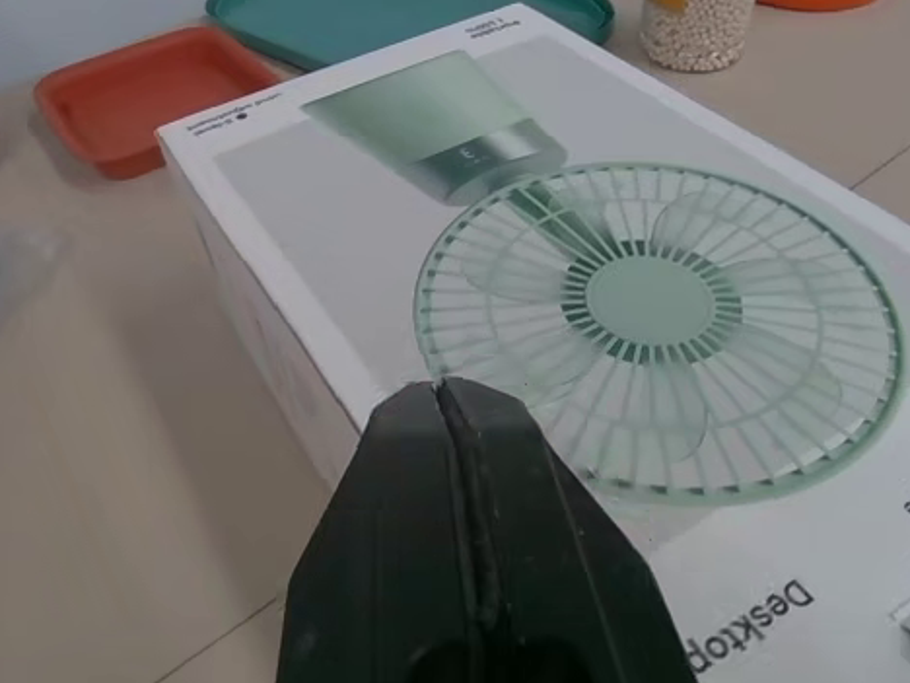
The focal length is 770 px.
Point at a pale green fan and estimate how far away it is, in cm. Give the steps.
Position in the image: (700, 345)
Edges: (483, 199), (853, 454)
Size in pixels = sqrt((853 - 483)^2 + (454 - 199)^2) = 449 px
Actual size: about 11.3 cm
Distance = focal length * actual size / size in pixels = 770 * 11.3 / 449 = 19.4 cm
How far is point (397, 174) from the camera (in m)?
0.23
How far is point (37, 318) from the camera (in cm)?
34.0
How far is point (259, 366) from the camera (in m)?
0.28
